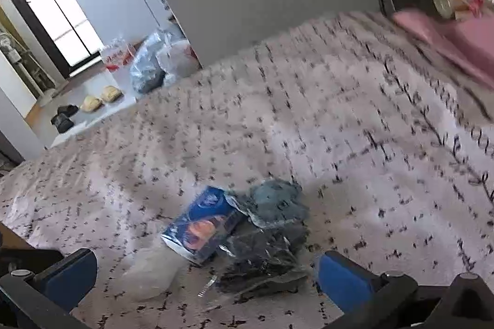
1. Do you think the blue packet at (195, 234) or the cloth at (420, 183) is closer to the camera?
the cloth
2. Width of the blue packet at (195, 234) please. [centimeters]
6.4 cm
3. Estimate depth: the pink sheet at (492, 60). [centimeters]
29.1 cm
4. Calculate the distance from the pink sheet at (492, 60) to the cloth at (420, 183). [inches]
8.8 in
